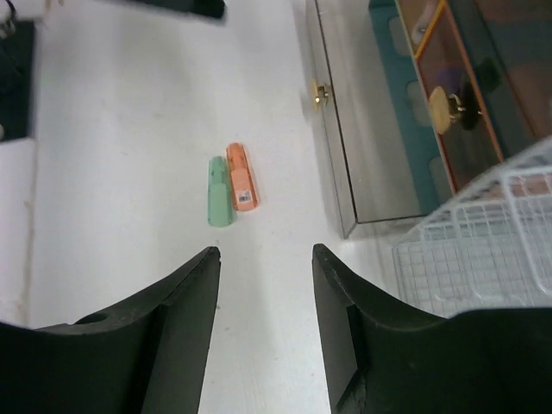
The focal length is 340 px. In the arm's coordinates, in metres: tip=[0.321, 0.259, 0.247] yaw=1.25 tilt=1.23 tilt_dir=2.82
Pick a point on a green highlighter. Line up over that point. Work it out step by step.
Green highlighter: at (221, 210)
Spot straight below the gripper: (272, 301)
Gap right in the picture ≈ -0.057 m
Gap up in the picture ≈ 0.097 m
Picture right, in the arm's axes = (cos(yaw), sin(yaw)) = (cos(1.25), sin(1.25)) = (0.315, 0.949)
Picture up, in the arm's axes = (-sin(yaw), cos(yaw)) = (-0.949, 0.315)
Move = gap right * picture right + gap up * picture up = -0.057 * (0.315, 0.949) + 0.097 * (-0.949, 0.315) = (-0.110, -0.024) m
Goal = tip + move = (0.321, 0.259) + (-0.110, -0.024) = (0.211, 0.235) m
Length of the move = sqrt((-0.110)^2 + (-0.024)^2) = 0.113 m
Lined up before the move (within 0.02 m)? 0.113 >= 0.02, so no
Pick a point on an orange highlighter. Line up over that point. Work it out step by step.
Orange highlighter: at (244, 194)
Spot straight below the gripper: (272, 301)
Gap right in the picture ≈ -0.032 m
Gap up in the picture ≈ 0.114 m
Picture right, in the arm's axes = (cos(yaw), sin(yaw)) = (cos(1.25), sin(1.25)) = (0.315, 0.949)
Picture up, in the arm's axes = (-sin(yaw), cos(yaw)) = (-0.949, 0.315)
Move = gap right * picture right + gap up * picture up = -0.032 * (0.315, 0.949) + 0.114 * (-0.949, 0.315) = (-0.118, 0.006) m
Goal = tip + move = (0.321, 0.259) + (-0.118, 0.006) = (0.203, 0.265) m
Length of the move = sqrt((-0.118)^2 + 0.006^2) = 0.118 m
Lined up before the move (within 0.02 m)? 0.118 >= 0.02, so no
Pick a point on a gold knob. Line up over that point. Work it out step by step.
Gold knob: at (321, 90)
Spot straight below the gripper: (272, 301)
Gap right in the picture ≈ 0.055 m
Gap up in the picture ≈ 0.219 m
Picture right, in the arm's axes = (cos(yaw), sin(yaw)) = (cos(1.25), sin(1.25)) = (0.315, 0.949)
Picture up, in the arm's axes = (-sin(yaw), cos(yaw)) = (-0.949, 0.315)
Move = gap right * picture right + gap up * picture up = 0.055 * (0.315, 0.949) + 0.219 * (-0.949, 0.315) = (-0.191, 0.121) m
Goal = tip + move = (0.321, 0.259) + (-0.191, 0.121) = (0.130, 0.380) m
Length of the move = sqrt((-0.191)^2 + 0.121^2) = 0.226 m
Lined up before the move (within 0.02 m)? 0.226 >= 0.02, so no
